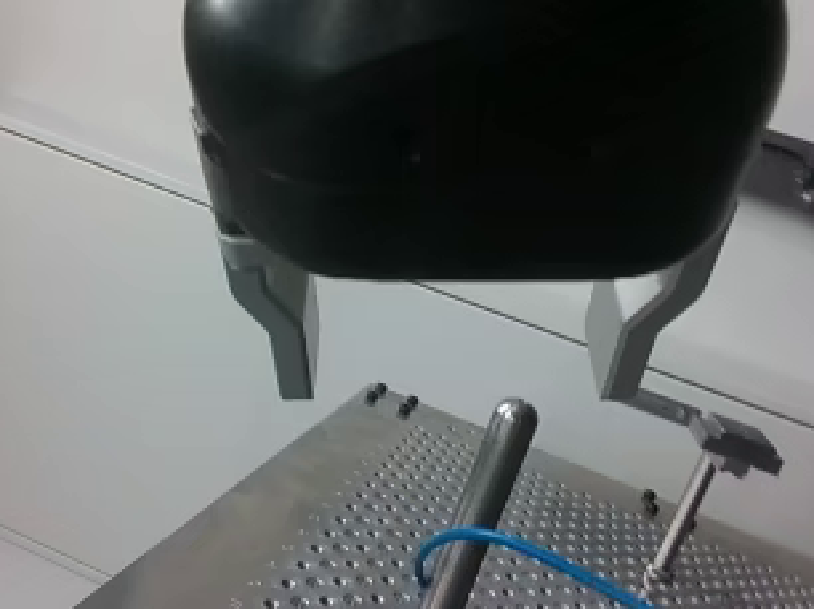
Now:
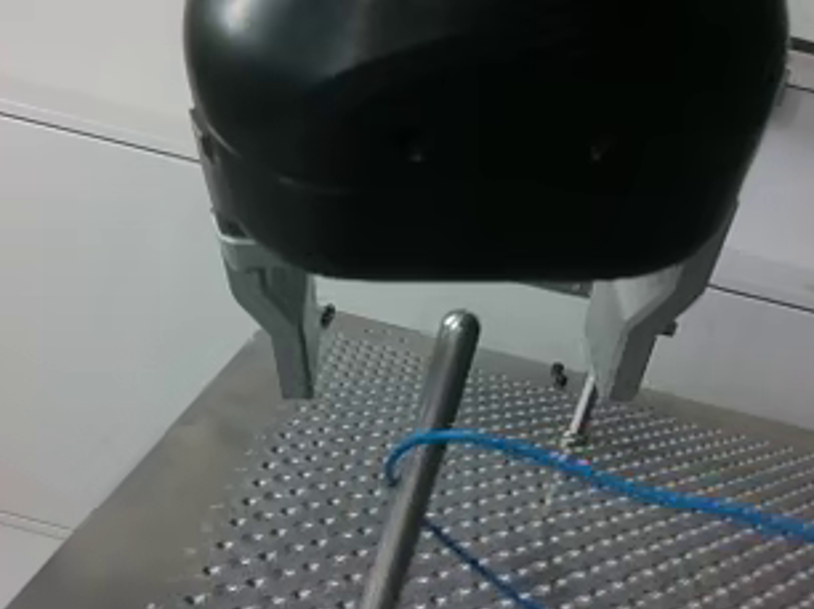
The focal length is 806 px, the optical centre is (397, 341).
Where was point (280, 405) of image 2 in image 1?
[343, 488]
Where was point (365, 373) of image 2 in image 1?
[438, 469]
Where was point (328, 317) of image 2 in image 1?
[408, 408]
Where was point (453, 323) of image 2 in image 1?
[507, 411]
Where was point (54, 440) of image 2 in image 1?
[135, 497]
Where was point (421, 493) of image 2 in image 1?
[454, 597]
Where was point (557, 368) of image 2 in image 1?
[648, 495]
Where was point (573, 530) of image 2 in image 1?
out of view
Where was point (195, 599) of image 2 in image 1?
out of view
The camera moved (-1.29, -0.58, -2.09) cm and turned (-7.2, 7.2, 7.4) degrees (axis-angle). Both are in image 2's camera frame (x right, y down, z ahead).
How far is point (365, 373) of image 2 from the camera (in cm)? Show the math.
In image 1: (438, 469)
Lens distortion: small
Corrected for the turn = (438, 469) rotated by (7.2, -7.2, -7.4) degrees = (346, 367)
Parallax in x = 346 - 365 = -19 px
Pixels from centre = 346 - 397 = -51 px
Depth = (focal length * move right - pixels from centre * move ahead) / parallax = (806 * (-1.29) - (-51) * (-2.09)) / (-19) = (-1039.74 - 106.59) / (-19) = -1146.33 / (-19) = 60.3 cm
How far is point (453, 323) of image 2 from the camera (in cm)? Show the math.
In image 1: (507, 411)
Lens distortion: small
Corrected for the turn = (507, 411) rotated by (7.2, -7.2, -7.4) degrees = (407, 301)
Parallax in x = 407 - 453 = -46 px
Pixels from centre = 407 - 397 = 10 px
Depth = (focal length * move right - pixels from centre * move ahead) / parallax = (806 * (-1.29) - 10 * (-2.09)) / (-46) = (-1039.74 - (-20.9)) / (-46) = -1018.84 / (-46) = 22.1 cm
